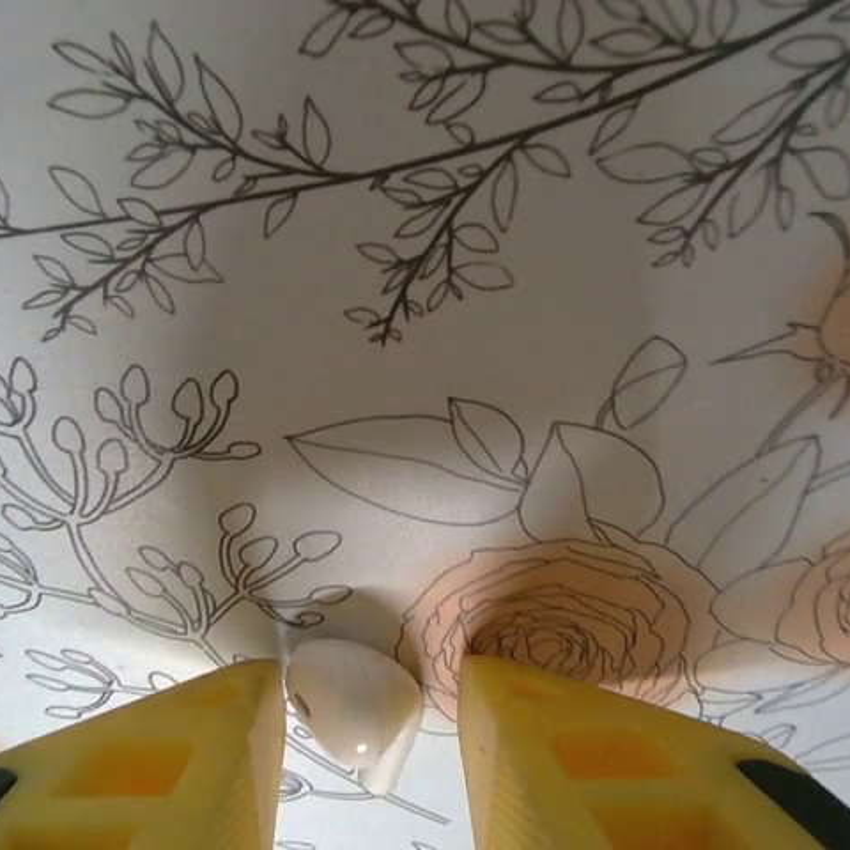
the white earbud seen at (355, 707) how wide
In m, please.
0.015 m
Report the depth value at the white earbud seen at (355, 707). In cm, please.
8.7 cm
